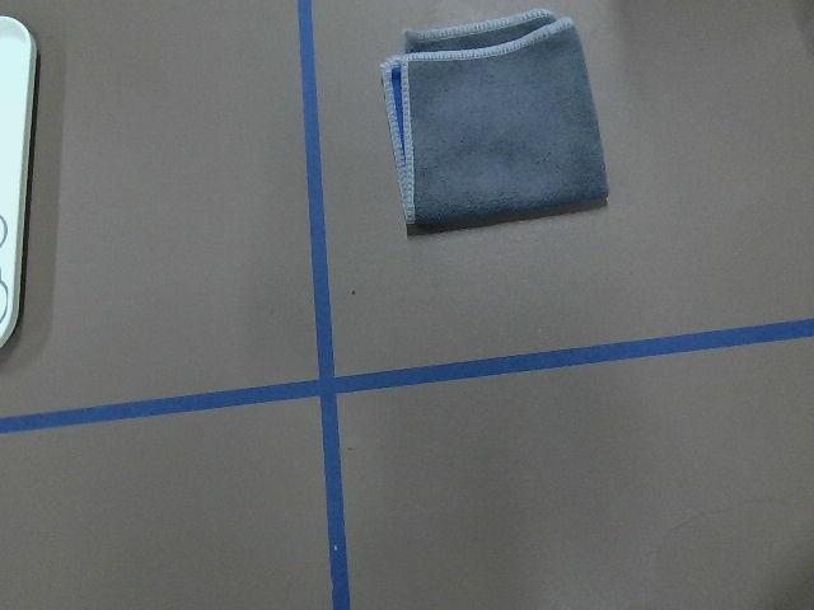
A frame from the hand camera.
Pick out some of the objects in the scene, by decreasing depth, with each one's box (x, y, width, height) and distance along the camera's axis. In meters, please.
- white plastic tray: [0, 17, 37, 330]; 0.445 m
- blue-gray folded cloth: [382, 9, 226, 216]; 0.374 m

